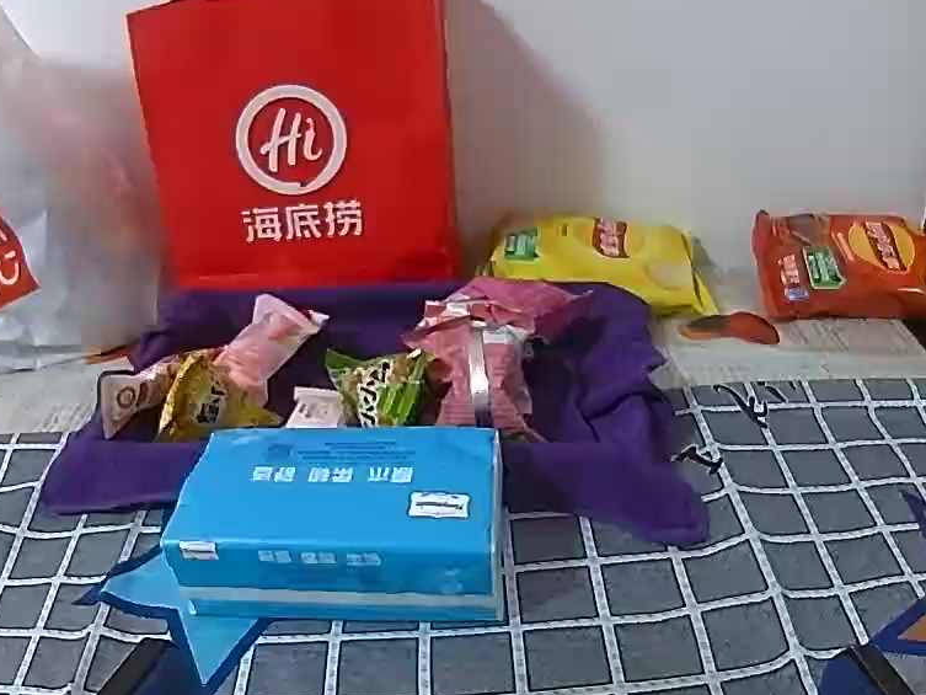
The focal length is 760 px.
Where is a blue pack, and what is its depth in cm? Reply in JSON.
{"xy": [285, 520], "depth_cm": 32.8}
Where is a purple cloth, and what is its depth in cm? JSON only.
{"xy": [600, 459], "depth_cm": 39.6}
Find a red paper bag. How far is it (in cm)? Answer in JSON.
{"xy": [299, 132], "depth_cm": 50.2}
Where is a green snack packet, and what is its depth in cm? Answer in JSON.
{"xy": [381, 388], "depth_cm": 43.5}
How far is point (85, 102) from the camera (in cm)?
55.9
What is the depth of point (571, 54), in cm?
56.9
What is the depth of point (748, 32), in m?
0.554
